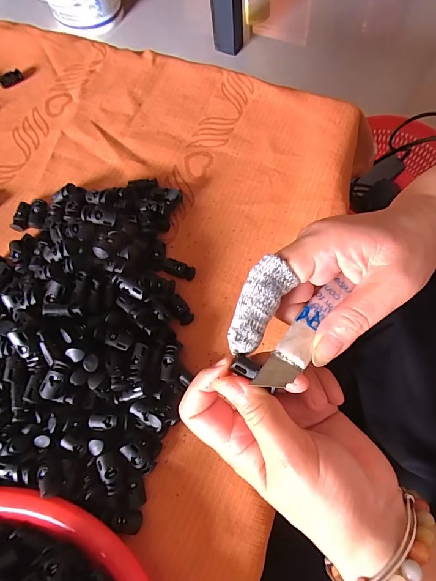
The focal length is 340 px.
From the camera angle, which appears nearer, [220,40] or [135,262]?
[135,262]

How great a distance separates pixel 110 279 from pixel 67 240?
0.166 ft

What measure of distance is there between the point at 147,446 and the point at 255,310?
147 mm

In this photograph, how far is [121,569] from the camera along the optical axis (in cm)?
21.1

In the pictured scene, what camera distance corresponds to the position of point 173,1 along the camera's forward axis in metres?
1.413

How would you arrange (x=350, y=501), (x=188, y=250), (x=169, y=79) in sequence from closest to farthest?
(x=350, y=501) < (x=188, y=250) < (x=169, y=79)

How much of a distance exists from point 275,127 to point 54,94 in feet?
0.817

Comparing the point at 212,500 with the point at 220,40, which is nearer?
the point at 212,500

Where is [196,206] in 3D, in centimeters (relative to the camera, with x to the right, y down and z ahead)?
(-1.7, -7.9, 34.6)

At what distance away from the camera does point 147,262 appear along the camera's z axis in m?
0.297

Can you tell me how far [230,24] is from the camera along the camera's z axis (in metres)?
1.159

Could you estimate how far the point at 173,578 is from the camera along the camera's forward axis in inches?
8.65

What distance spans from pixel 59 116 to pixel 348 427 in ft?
1.388

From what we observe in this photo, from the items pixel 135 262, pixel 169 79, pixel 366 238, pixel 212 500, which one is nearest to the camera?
pixel 366 238

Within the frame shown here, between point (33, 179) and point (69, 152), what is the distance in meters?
0.045

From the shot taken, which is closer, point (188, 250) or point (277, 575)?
point (277, 575)

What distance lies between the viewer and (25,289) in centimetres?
29.4

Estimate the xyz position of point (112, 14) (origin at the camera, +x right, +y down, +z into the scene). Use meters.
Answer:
(-0.329, -0.897, 1.251)

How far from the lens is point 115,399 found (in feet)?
0.846

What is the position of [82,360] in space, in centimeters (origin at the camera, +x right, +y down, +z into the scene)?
(-9.2, 5.1, 25.1)

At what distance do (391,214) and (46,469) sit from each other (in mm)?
272

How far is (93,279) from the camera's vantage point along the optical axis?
27.7 centimetres

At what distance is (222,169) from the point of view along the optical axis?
361mm
